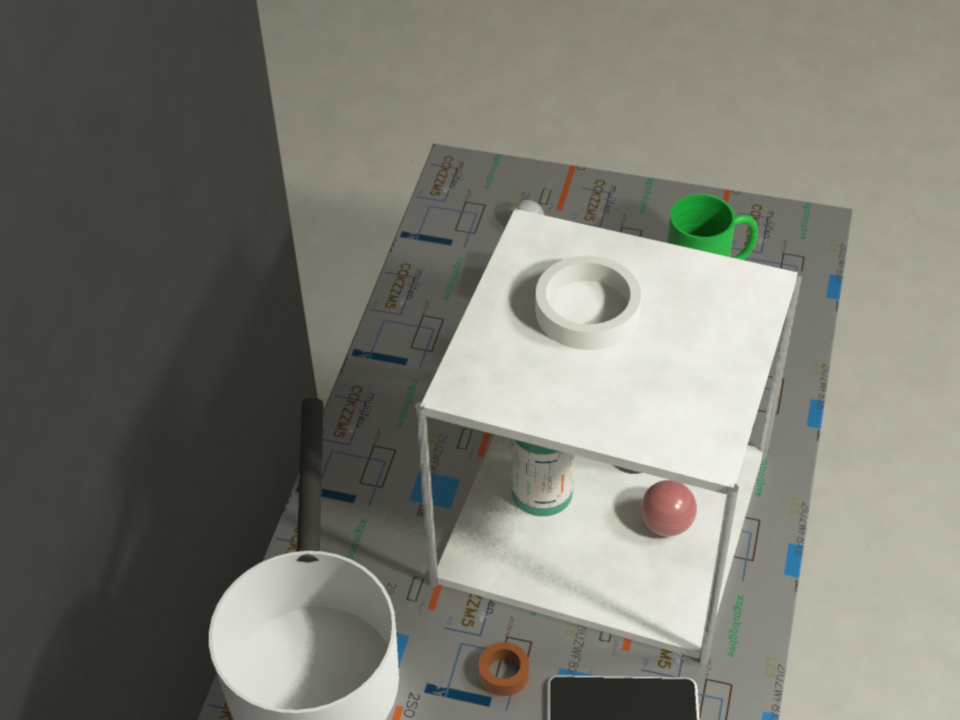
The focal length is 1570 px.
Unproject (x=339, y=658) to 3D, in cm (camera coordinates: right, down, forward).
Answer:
(-13.6, 28.8, 151.0)

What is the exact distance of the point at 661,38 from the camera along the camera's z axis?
10.996 feet

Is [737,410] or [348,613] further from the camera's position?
[348,613]

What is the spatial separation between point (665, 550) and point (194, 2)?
2.584 feet

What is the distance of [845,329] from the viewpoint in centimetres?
279.5

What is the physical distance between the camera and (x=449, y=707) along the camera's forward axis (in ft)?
4.848

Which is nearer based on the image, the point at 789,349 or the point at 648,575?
the point at 648,575

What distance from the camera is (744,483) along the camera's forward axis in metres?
1.627

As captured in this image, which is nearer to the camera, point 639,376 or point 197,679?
point 639,376

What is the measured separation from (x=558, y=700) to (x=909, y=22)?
233.0cm

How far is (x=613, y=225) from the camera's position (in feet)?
6.228

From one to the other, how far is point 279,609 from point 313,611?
34 mm

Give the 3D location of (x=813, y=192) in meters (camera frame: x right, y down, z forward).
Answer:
(0.645, -0.324, 3.029)

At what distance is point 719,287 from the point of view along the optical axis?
144.2 centimetres

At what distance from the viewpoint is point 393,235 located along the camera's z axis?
297.5 cm

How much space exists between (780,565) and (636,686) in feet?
0.682

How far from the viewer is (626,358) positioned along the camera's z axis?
1.388 meters
